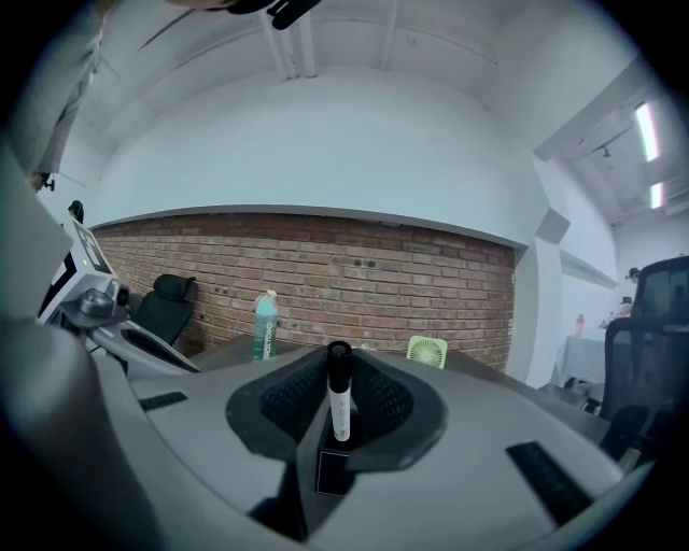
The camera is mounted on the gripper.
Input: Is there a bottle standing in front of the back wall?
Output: Yes, there is.
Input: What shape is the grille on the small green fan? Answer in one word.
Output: Round
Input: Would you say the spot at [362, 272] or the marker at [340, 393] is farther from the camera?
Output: The spot at [362, 272]
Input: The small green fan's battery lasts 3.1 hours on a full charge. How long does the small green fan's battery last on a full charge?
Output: 3.1 hours
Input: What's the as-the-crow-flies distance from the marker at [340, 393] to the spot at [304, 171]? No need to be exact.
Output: 90 centimeters
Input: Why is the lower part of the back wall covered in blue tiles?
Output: The lower part of the back wall is reddish-brown brick, not blue tiles.
